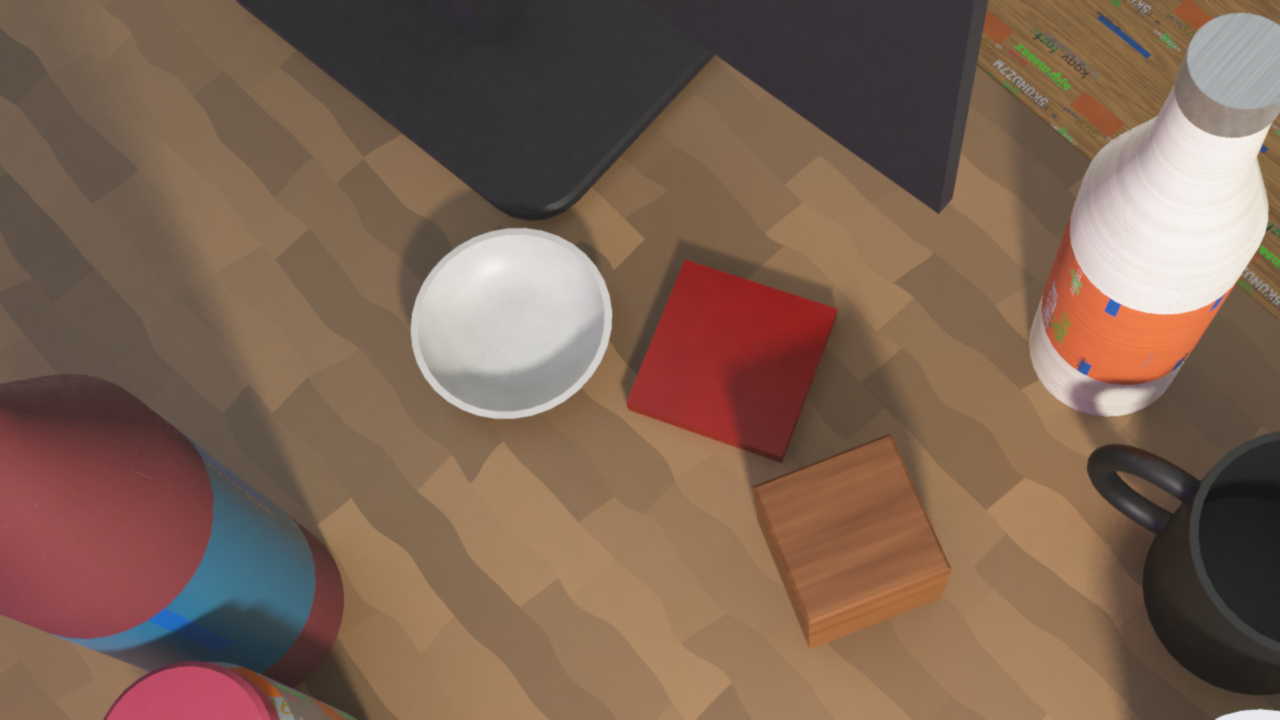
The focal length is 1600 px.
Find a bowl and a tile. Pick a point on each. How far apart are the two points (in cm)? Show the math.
Bowl: at (511, 323), depth ≈ 68.2 cm
Tile: at (732, 360), depth ≈ 66.1 cm
Difference across the image ≈ 9.4 cm
Depth difference = 68.2 − 66.1 = 2.1 cm
Straight-line distance = √(difference across the image² + depth difference²) = √(9.4² + 2.1²) = 9.6 cm
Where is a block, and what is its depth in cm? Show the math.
Position in the image: (851, 540)
Opposite edges: (820, 460), (884, 619)
Size in pixels = √((884 − 820)² + (619 − 460)²) = 171 px
True size ≈ 6.7 cm
Distance from the camera = focal length × true size ÷ size in pixels = 1600 × 6.7 ÷ 171 = 62.7 cm
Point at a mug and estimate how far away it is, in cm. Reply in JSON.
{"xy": [1226, 556], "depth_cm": 61.8}
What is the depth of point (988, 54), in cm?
164.9
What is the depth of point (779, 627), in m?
0.63
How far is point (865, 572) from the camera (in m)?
0.58
